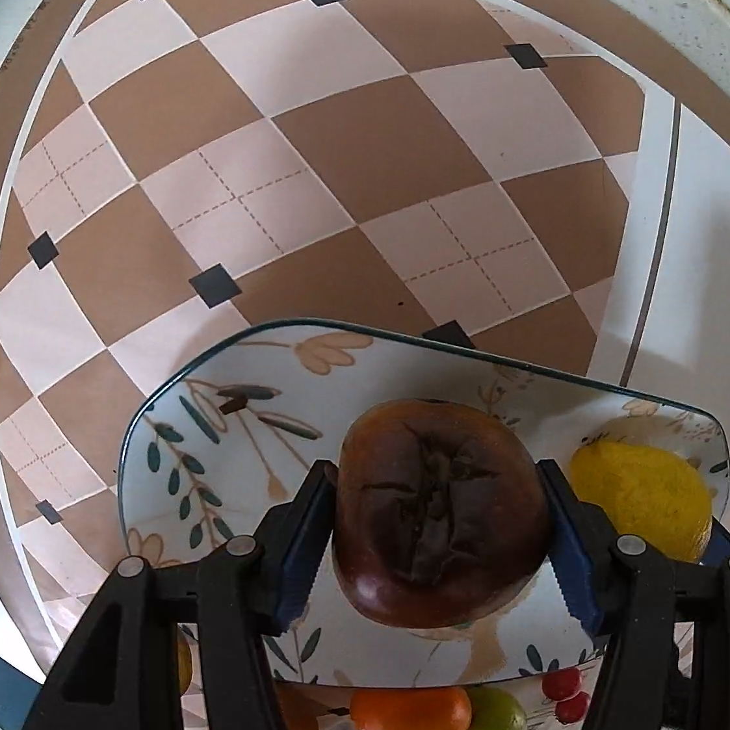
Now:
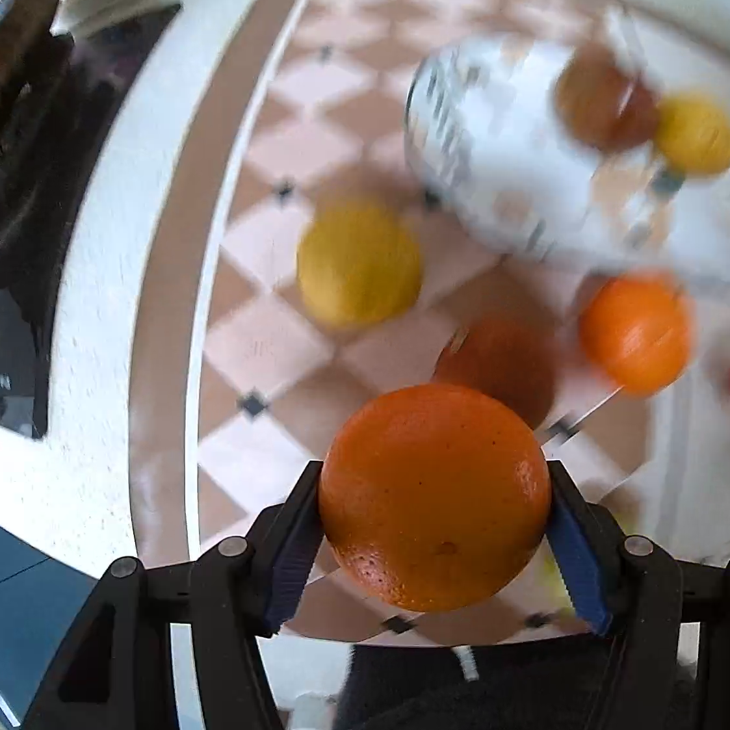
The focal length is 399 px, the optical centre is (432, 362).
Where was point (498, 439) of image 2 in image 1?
moved
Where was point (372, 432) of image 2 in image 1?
moved
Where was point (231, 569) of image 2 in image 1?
on the gripper
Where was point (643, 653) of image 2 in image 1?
on the gripper
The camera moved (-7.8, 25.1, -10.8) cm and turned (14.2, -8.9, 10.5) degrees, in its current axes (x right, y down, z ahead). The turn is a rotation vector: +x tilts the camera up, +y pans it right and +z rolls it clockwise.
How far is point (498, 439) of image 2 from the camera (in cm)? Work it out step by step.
Match in image 1: it moved, so can't triangulate
Depth ≈ 8.9 cm
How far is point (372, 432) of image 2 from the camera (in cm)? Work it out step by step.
Match in image 1: it moved, so can't triangulate
Depth ≈ 8.9 cm
